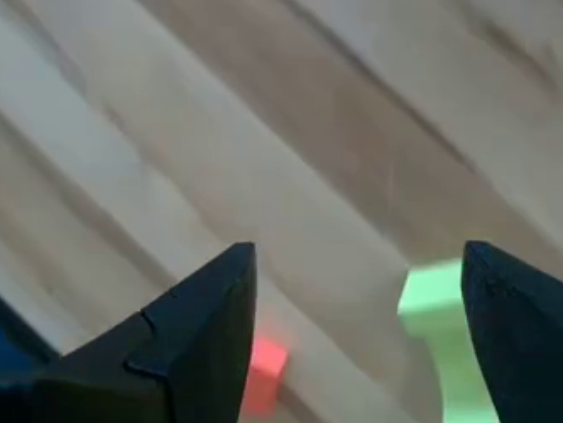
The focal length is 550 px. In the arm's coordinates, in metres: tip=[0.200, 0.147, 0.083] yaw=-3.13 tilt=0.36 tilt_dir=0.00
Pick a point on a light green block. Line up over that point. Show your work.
Light green block: at (445, 347)
Where the gripper would land: (439, 137)
Offset right in the picture ~ 0.011 m
Offset up in the picture ~ -0.072 m
Picture right, in the arm's axes = (cos(yaw), sin(yaw)) = (cos(-3.13), sin(-3.13)) = (-1.000, -0.012)
Picture up, in the arm's axes = (-sin(yaw), cos(yaw)) = (0.012, -1.000)
Move = offset right * picture right + offset up * picture up = 0.011 * (-1.000, -0.012) + (-0.072) * (0.012, -1.000) = (-0.012, 0.072) m
Goal = tip + move = (0.200, 0.147) + (-0.012, 0.072) = (0.188, 0.219) m
Length of the move = sqrt((-0.012)**2 + 0.072**2) = 0.073 m
Lined up before the move (within 0.02 m)? 0.073 >= 0.02, so no
